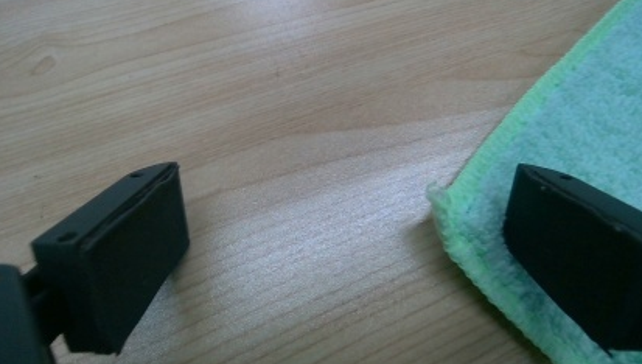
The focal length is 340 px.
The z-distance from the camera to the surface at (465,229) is 8.8 centimetres.
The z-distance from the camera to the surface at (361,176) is 10.5 centimetres.
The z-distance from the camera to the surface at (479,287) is 8.4 centimetres.
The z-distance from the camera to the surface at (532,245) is 7.9 centimetres.
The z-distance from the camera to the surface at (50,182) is 10.3 centimetres.
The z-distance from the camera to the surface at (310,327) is 8.8 centimetres.
